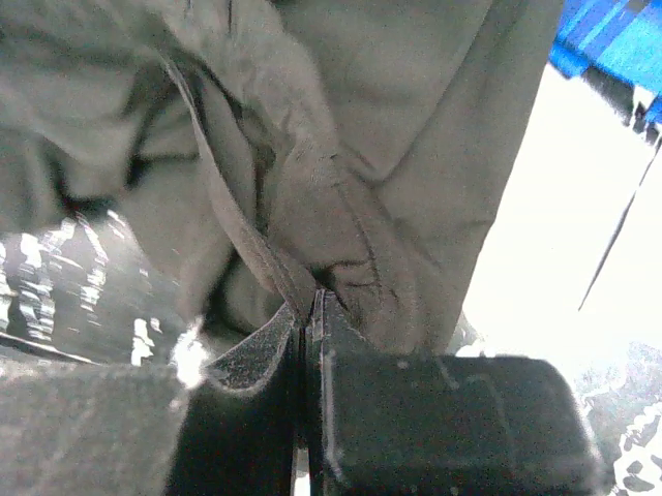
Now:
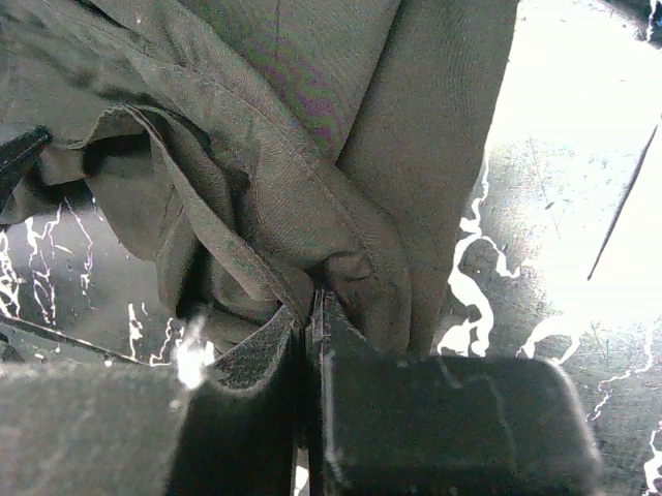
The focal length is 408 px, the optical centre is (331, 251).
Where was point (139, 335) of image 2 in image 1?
[149, 353]
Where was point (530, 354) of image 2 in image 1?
hidden
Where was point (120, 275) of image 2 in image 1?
[135, 292]
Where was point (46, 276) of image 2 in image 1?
[46, 290]
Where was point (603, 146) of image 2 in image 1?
[595, 204]
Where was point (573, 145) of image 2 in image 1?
[572, 201]
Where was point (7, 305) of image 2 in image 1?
out of view
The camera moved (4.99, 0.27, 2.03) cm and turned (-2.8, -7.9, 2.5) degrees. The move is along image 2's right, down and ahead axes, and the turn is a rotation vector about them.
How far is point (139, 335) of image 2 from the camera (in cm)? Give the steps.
In image 1: (149, 353)
Lens distortion: small
Without the rotation = (149, 353) rotated by (2.8, 7.9, -2.5) degrees = (218, 334)
Parallax in x = 218 - 139 = 79 px
Pixels from centre = 218 - 331 = -113 px
Depth = (focal length × move right - pixels from centre × move ahead) / parallax = (408 × 4.99 - (-113) × 2.03) / 79 = (2035.92 - (-229.39)) / 79 = 2265.31 / 79 = 28.7 cm
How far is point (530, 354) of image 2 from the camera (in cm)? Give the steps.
In image 1: hidden, so can't triangulate
Depth ≈ 19.4 cm
